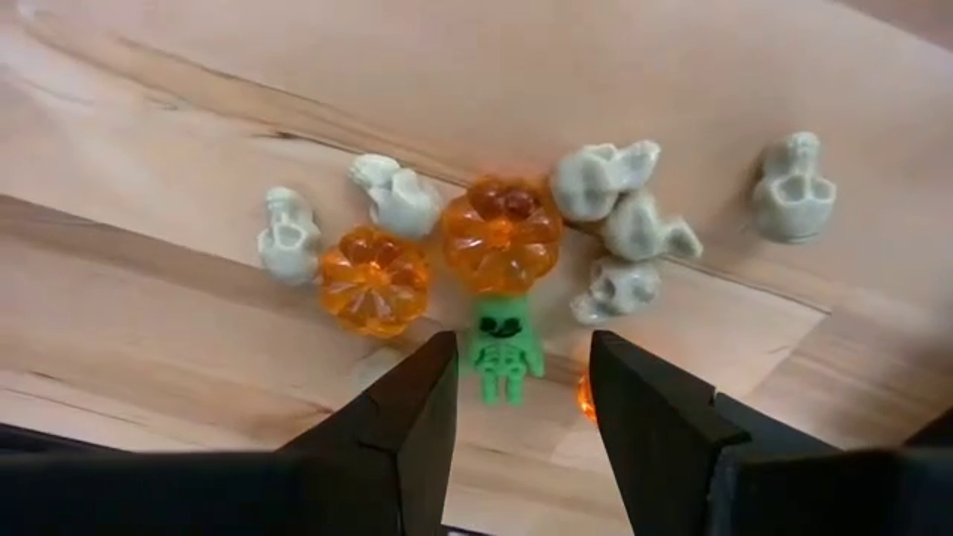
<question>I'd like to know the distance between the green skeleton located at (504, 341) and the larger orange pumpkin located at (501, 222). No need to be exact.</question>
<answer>Best guess: 3 cm.</answer>
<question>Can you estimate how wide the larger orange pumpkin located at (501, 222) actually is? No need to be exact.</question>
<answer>Best guess: 2 cm.</answer>
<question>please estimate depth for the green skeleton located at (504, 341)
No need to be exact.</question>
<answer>Looks like 11 cm.</answer>
